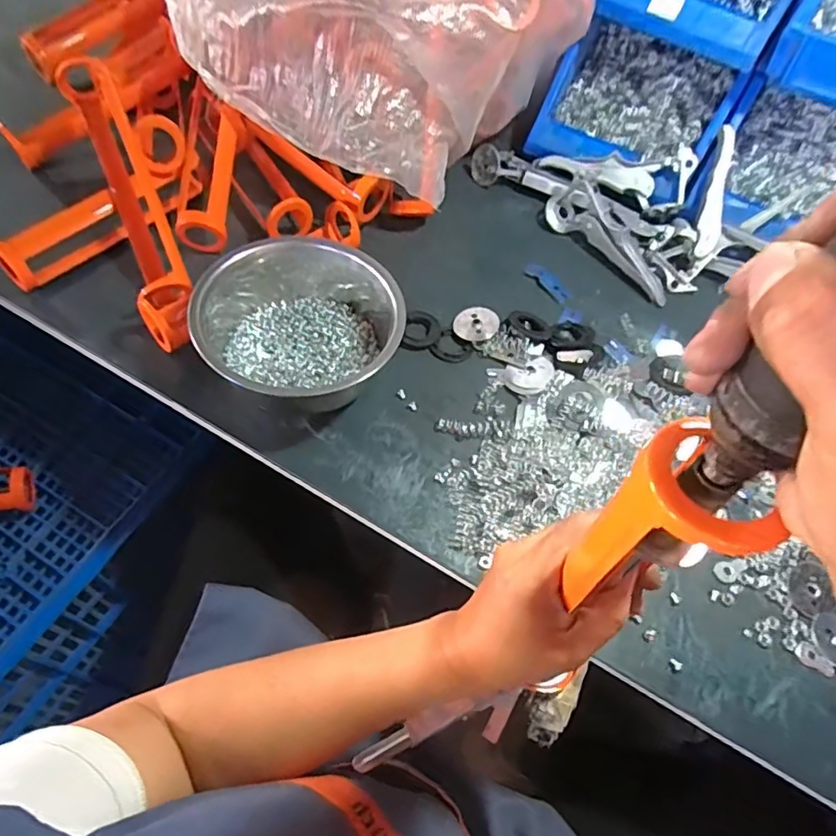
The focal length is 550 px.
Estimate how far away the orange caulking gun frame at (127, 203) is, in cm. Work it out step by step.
Endpoints: (79, 56), (182, 345)
True size ≈ 31.0 cm
Size in pixels = √((182 - 79)² + (345 - 56)²) = 307 px
Depth = focal length × true size / size in pixels = 550 × 31.0 / 307 = 55.5 cm
